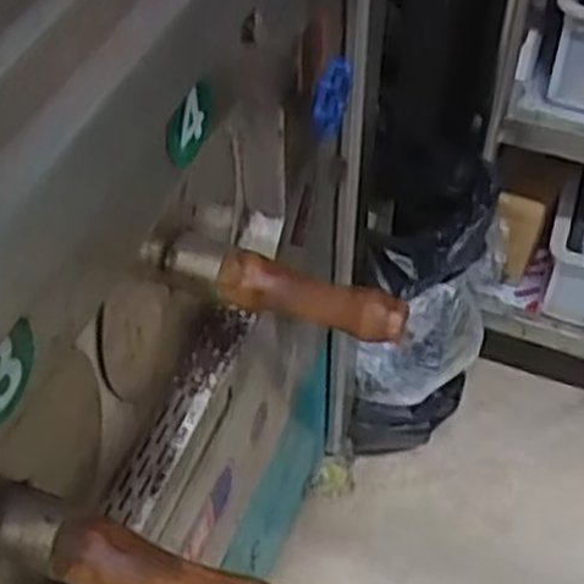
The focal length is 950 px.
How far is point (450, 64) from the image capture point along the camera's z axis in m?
1.150

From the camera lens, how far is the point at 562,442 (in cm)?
131.2

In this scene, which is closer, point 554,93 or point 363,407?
point 554,93

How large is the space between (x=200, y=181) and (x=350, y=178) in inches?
7.64

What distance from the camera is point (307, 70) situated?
678mm

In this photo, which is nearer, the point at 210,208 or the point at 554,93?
the point at 210,208

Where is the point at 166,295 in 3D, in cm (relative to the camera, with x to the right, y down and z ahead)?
(-8.0, 0.2, 61.1)

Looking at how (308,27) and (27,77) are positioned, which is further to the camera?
(308,27)

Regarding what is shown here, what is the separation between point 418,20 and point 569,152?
0.234 meters

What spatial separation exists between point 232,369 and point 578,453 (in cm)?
77.0

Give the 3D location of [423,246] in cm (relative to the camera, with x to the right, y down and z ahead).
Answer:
(13.4, -4.7, 97.5)

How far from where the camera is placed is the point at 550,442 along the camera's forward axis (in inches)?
51.65

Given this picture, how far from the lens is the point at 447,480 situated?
127.1cm

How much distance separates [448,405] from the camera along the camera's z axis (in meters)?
1.179

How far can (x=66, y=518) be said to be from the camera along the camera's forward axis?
1.521 ft

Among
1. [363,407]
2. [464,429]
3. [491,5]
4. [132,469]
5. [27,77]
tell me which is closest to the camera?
[27,77]

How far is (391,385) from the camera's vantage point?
3.721 ft

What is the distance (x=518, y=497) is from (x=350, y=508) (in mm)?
224

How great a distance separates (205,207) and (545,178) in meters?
0.555

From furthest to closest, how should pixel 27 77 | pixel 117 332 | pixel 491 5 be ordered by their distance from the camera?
pixel 491 5, pixel 117 332, pixel 27 77

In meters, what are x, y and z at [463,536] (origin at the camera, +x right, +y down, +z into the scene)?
(0.217, 0.310, 1.215)

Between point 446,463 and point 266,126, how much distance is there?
0.757 m

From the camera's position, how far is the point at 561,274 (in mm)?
1168
